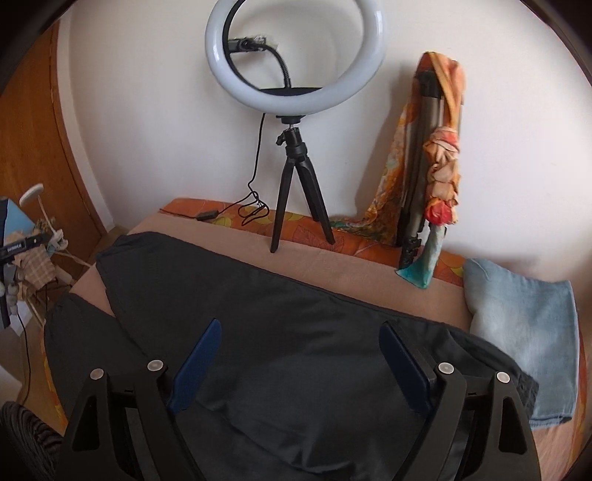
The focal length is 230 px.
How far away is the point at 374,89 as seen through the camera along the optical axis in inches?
10.70

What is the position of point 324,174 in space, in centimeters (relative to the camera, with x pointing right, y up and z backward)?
(4.9, 15.6, -41.1)

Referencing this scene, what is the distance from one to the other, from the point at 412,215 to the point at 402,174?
7.1 cm

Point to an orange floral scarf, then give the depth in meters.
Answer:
(444, 147), 0.212 meters

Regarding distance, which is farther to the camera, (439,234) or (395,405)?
(439,234)

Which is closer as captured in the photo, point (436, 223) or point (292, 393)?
point (292, 393)

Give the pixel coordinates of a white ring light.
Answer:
[296,59]

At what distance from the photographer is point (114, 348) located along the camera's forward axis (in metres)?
0.246

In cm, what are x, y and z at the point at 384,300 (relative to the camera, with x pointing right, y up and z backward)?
(11.8, -6.0, -29.4)

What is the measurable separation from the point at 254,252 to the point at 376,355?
260 millimetres

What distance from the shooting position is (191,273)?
35.4 cm

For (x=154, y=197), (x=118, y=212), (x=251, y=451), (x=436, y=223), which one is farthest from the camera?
(x=118, y=212)

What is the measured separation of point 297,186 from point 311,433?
0.428m

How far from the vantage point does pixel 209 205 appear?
552 mm

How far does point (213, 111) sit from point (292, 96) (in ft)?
0.845

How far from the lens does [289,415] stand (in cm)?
18.1

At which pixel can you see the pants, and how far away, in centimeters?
(296, 333), 25.5 centimeters

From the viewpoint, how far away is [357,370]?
214mm

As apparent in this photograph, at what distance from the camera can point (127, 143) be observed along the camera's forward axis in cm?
54.8

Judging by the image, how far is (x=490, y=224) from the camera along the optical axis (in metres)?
0.350
